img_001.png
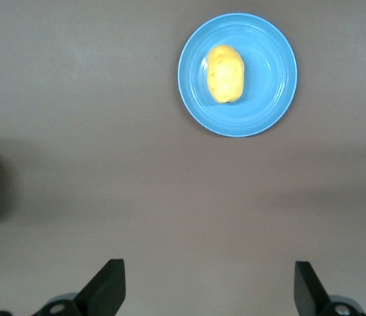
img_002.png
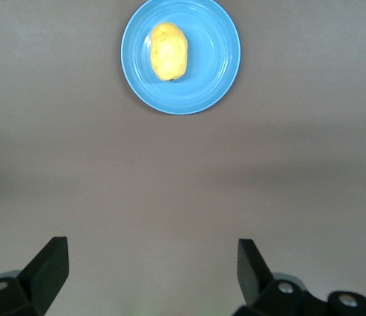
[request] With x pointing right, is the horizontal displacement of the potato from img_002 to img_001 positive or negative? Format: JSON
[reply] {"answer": "positive"}
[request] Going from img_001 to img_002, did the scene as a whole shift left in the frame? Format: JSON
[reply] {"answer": "yes"}
